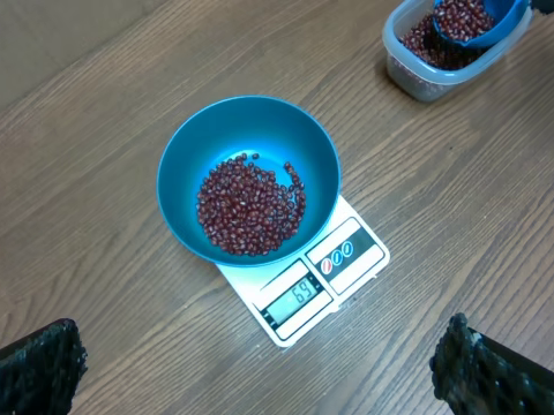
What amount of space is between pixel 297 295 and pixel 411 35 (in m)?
0.343

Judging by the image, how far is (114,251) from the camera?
42.5cm

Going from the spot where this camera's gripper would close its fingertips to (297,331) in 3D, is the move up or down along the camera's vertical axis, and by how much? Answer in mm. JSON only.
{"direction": "down", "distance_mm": 91}

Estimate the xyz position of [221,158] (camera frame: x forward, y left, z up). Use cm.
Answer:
(40.8, 6.1, 5.3)

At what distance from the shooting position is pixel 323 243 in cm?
39.9

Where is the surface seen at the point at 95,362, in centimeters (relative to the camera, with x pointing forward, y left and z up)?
(38.6, 19.2, -16.4)

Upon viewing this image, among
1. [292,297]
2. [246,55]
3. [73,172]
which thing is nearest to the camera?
[292,297]

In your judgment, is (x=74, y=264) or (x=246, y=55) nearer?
(x=74, y=264)

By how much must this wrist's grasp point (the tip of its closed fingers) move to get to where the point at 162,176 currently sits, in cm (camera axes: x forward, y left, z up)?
(24.8, 10.2, 6.2)

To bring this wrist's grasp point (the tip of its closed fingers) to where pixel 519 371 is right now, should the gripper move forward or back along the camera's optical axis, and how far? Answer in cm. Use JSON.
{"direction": "back", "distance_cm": 2.6}

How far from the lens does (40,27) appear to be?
45.7cm

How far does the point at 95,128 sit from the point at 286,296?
12.94 inches

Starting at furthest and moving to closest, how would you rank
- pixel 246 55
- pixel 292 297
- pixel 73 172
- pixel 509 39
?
pixel 246 55, pixel 73 172, pixel 509 39, pixel 292 297

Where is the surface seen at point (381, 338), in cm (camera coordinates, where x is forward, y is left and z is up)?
(38.6, -10.7, -13.4)

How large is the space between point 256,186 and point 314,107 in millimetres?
152

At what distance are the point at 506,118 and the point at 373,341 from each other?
0.316 metres

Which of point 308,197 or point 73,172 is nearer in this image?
point 308,197

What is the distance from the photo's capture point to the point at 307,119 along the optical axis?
1.176ft

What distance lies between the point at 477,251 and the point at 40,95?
1.917 feet

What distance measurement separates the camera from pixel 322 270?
0.393 m

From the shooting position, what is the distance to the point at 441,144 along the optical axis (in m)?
0.454

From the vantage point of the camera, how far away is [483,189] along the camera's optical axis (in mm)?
434

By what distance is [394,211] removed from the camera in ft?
1.407

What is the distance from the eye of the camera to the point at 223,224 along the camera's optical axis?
374mm

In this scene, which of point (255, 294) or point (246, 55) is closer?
point (255, 294)

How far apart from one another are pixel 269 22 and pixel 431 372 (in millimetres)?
480

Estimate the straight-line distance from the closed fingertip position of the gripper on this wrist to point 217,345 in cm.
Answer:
31.9
